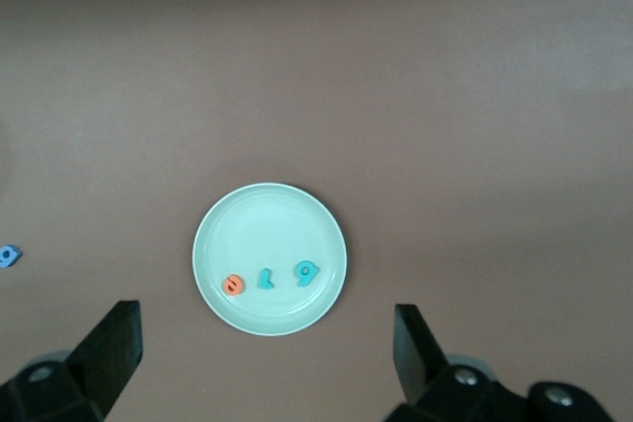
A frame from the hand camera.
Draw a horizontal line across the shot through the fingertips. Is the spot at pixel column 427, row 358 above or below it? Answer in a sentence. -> The spot at pixel column 427, row 358 appears below the fingertips in the shot.
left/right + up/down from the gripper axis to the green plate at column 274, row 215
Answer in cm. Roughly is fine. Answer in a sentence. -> The in-plane displacement from the gripper axis to the green plate at column 274, row 215 amounts to 2 cm left and 6 cm down.
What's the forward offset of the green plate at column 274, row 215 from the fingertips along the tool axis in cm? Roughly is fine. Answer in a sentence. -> The approach-axis offset between the TCP and the green plate is 40 cm.
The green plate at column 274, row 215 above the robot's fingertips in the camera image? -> Yes.
